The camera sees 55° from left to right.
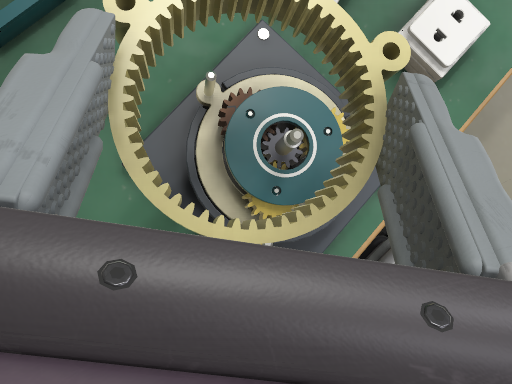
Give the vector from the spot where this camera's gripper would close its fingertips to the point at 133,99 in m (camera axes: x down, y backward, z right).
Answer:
(0.006, 0.009, -0.035)

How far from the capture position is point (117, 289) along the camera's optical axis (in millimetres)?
60

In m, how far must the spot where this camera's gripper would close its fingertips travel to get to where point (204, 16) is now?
0.032

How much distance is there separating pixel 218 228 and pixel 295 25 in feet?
0.258

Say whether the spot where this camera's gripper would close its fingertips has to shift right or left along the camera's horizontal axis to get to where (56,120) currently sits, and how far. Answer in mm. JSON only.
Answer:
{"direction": "left", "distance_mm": 39}

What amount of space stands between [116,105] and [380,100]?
0.080 meters

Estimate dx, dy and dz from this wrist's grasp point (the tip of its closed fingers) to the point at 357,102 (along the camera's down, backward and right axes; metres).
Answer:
(0.004, -0.010, 0.034)

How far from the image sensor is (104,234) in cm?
6.6

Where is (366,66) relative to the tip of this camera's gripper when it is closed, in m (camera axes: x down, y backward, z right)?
(-0.010, -0.017, 0.038)

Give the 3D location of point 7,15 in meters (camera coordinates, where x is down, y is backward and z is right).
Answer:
(-0.091, -0.252, -0.128)

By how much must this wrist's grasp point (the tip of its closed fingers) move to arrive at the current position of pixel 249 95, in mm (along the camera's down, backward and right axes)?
(-14, -90, -3)

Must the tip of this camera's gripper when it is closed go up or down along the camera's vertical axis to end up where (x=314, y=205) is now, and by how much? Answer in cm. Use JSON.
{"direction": "down", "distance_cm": 3.7}

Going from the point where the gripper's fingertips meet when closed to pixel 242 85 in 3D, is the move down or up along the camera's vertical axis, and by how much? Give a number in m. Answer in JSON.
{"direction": "up", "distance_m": 0.023}

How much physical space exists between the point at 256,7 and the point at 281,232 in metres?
0.078

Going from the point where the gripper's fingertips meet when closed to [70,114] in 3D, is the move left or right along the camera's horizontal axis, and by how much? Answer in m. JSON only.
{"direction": "left", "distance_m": 0.037}

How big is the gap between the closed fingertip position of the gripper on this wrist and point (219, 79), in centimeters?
13.1

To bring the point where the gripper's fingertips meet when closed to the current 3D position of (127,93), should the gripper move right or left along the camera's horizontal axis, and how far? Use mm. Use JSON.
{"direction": "left", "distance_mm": 39}

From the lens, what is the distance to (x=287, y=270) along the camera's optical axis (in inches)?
2.67

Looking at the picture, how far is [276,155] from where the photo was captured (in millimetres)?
240

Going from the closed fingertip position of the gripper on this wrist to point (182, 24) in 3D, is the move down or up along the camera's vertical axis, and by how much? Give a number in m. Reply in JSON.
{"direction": "up", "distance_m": 0.021}
